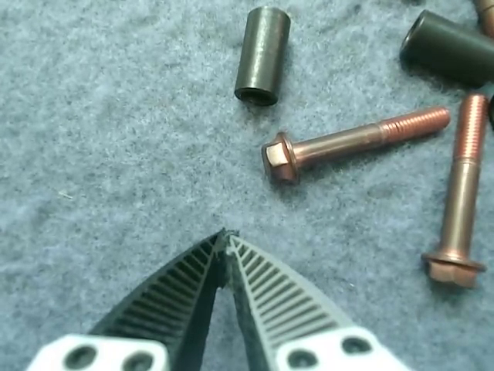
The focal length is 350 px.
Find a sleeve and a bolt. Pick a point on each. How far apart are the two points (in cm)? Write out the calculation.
Sleeve: pixel (262, 55), depth ≈ 13.3 cm
Bolt: pixel (351, 142), depth ≈ 13.3 cm
Difference in the image plane ≈ 4.7 cm
Depth difference = 13.3 - 13.3 = 0.0 cm
Distance = √(difference in the image plane² + depth difference²) = √(4.7² + 0.0²) = 4.7 cm
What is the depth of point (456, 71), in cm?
13.7
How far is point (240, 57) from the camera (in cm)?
14.8
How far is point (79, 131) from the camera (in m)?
0.147
